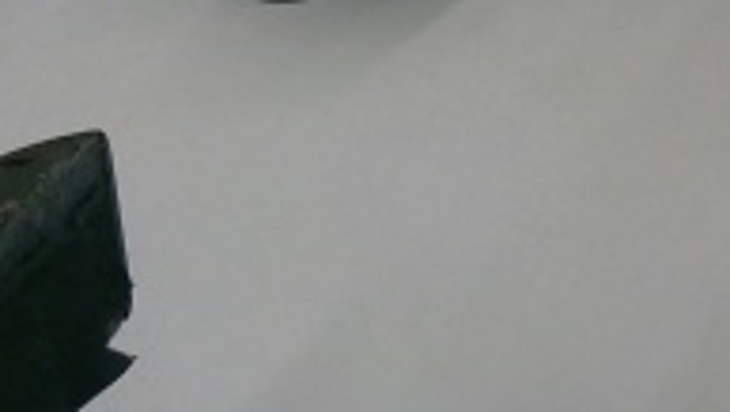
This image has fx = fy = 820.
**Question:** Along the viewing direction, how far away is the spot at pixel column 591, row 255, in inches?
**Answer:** It's roughly 8.0 inches from the lens.

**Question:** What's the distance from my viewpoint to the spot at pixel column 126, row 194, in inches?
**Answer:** Estimated at 10.2 inches.

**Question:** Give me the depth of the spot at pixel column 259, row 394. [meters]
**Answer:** Roughly 0.189 meters from the viewpoint.

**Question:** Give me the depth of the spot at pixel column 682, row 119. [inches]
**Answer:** It's about 9.4 inches away.

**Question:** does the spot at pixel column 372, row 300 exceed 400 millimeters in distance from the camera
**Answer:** No.

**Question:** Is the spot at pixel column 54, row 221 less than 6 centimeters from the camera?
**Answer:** No.

